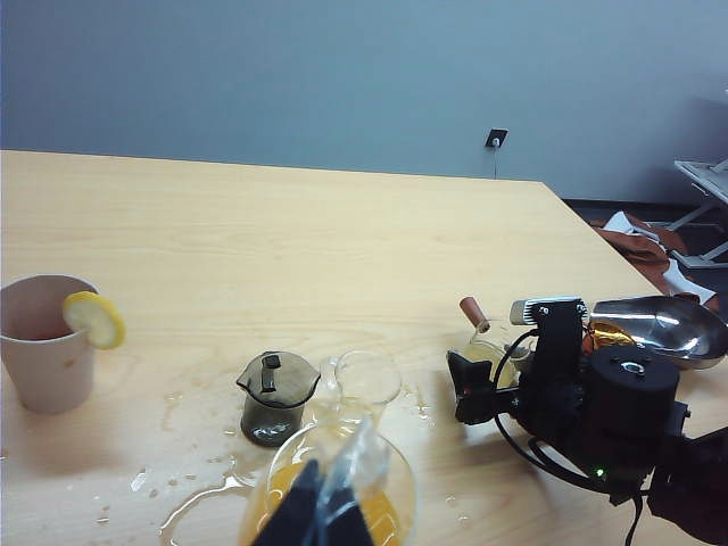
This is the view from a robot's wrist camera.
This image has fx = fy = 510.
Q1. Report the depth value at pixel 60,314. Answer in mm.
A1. 414 millimeters

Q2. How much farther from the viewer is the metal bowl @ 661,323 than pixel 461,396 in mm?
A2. 228 millimeters

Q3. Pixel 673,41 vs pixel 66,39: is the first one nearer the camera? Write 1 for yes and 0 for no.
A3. 0

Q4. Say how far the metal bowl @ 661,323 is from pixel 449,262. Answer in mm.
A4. 296 millimeters

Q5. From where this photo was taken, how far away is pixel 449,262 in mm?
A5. 739 millimeters

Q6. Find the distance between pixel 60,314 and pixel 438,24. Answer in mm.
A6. 1869 millimeters

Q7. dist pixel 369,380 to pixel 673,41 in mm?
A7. 2623 millimeters

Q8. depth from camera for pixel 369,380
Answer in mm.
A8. 528 millimeters

